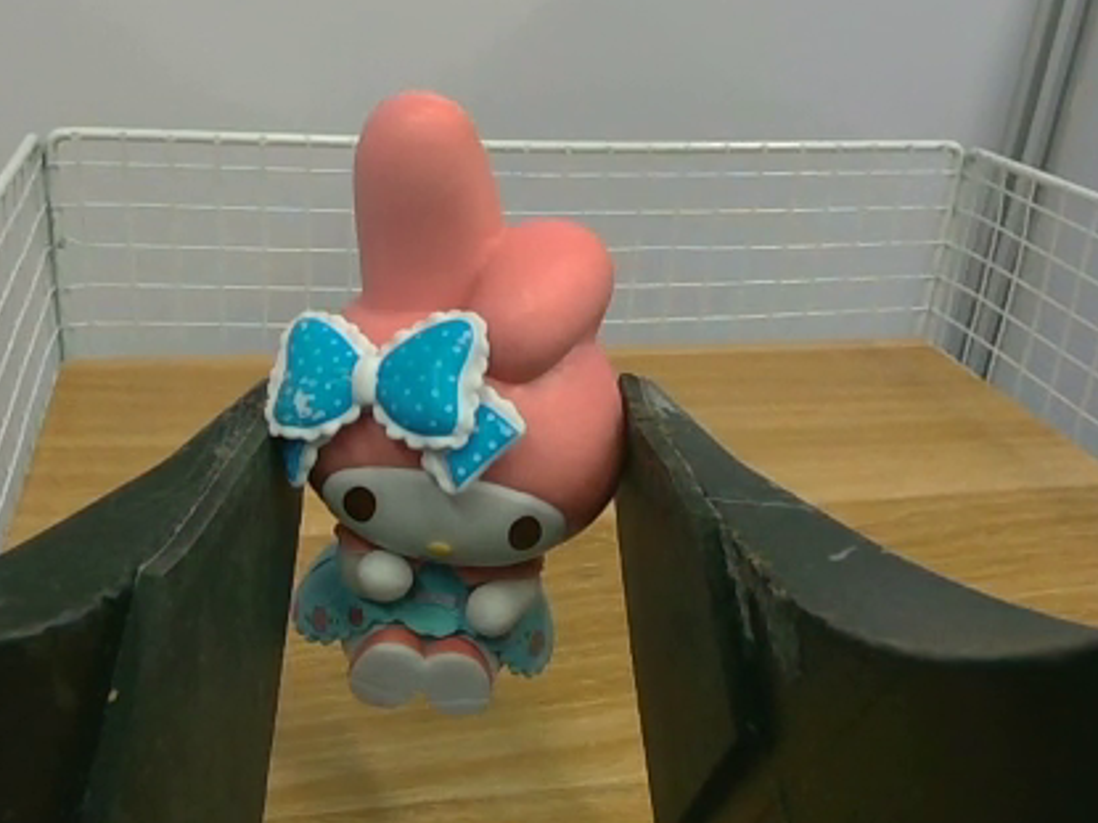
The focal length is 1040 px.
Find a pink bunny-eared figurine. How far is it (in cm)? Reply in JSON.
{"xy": [451, 408], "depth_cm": 11.2}
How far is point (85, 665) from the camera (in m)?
0.06
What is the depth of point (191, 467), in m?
0.11
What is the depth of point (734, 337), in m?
0.73
